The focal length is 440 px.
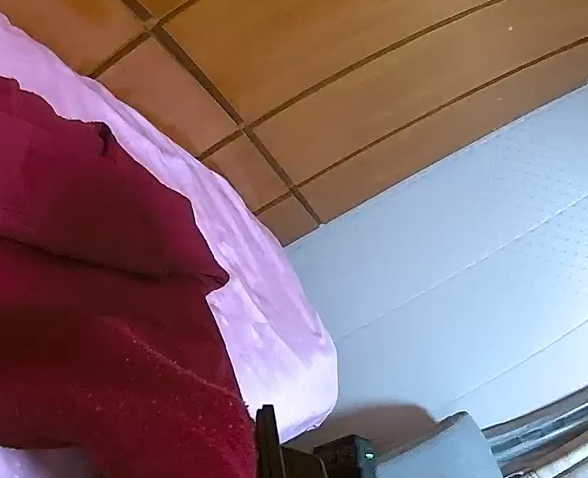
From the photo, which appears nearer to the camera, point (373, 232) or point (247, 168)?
point (247, 168)

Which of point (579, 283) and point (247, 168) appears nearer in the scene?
point (247, 168)

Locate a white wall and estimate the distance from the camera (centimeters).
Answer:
[523,229], 155.6 centimeters

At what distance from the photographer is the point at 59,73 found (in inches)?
19.99

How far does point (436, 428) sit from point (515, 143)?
1168 mm

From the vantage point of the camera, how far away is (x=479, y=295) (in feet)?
5.077

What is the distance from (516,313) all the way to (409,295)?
437mm

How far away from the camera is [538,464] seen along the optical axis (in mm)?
1289

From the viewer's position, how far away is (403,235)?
1.658 m

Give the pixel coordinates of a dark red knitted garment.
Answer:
(14, 236)

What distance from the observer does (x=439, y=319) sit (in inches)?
61.58

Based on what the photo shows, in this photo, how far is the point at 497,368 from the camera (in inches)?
58.20

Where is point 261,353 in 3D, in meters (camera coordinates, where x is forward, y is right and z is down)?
(0.675, -0.050, 0.182)

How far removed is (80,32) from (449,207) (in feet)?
4.681

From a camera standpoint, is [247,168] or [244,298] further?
[247,168]

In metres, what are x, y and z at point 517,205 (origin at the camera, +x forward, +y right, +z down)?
(1.577, 0.896, -0.163)

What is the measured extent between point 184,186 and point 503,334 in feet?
4.314

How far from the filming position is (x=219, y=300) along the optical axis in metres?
0.622

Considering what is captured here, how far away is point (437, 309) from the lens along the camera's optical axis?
5.159 feet
